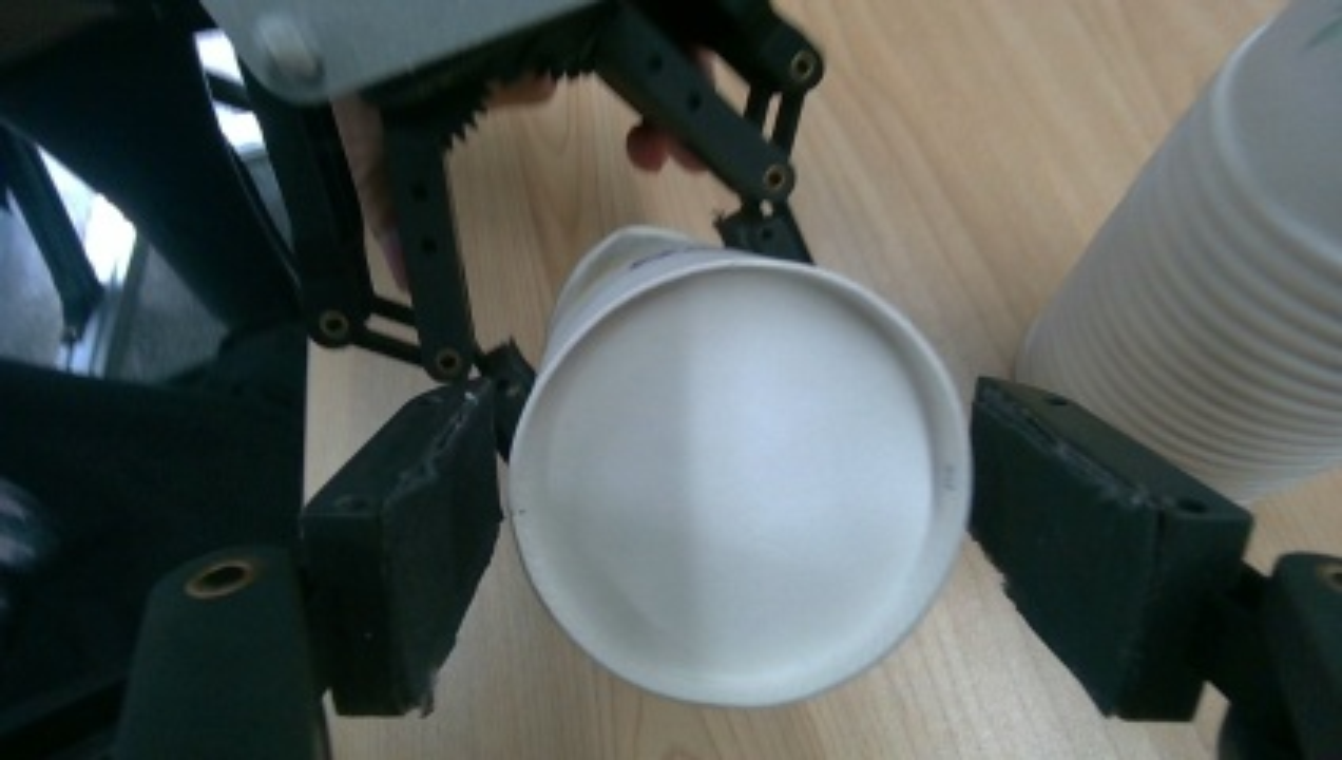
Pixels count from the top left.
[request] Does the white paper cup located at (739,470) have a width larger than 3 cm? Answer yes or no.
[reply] yes
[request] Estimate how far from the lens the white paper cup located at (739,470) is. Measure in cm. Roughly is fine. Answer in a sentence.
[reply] That's 9 cm.
